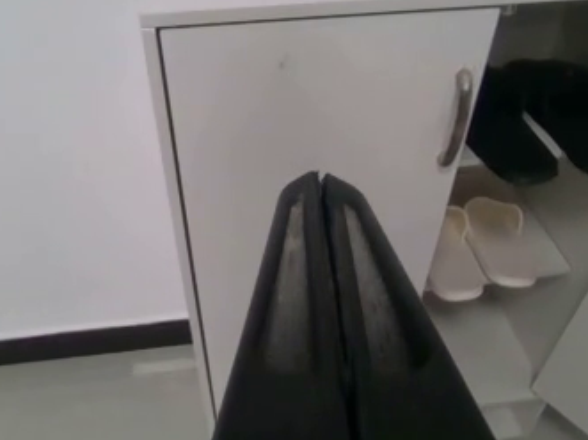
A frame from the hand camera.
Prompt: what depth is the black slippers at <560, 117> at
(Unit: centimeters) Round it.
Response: approximately 70 centimeters

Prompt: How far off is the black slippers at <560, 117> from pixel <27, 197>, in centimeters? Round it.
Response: approximately 74 centimeters

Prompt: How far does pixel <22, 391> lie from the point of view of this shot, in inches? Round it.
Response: approximately 43 inches

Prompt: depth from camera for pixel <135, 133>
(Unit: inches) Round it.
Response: approximately 32 inches

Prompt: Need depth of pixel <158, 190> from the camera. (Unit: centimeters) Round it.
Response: approximately 89 centimeters

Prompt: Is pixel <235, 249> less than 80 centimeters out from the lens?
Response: yes

